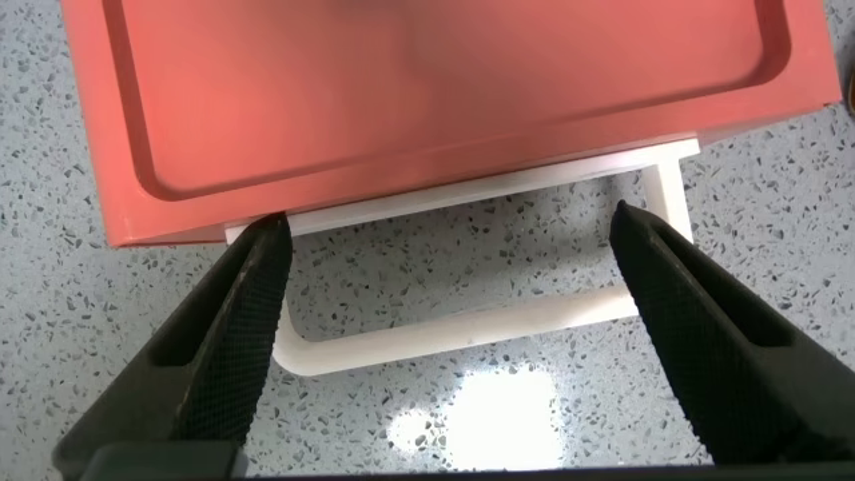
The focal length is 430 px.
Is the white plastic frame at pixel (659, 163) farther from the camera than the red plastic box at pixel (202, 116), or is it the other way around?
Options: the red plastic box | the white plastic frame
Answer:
the white plastic frame
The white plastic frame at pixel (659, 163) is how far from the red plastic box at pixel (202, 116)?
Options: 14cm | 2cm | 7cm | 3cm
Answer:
14cm
